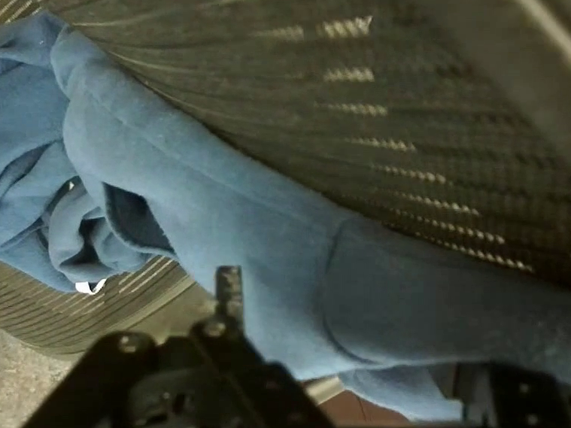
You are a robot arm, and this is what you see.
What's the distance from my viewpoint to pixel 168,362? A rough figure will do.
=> 12 centimetres
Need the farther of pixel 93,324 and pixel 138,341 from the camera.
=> pixel 93,324
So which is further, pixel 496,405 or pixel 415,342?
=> pixel 415,342
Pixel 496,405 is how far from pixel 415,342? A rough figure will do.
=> 4 centimetres
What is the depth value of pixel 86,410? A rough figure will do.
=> 9 centimetres
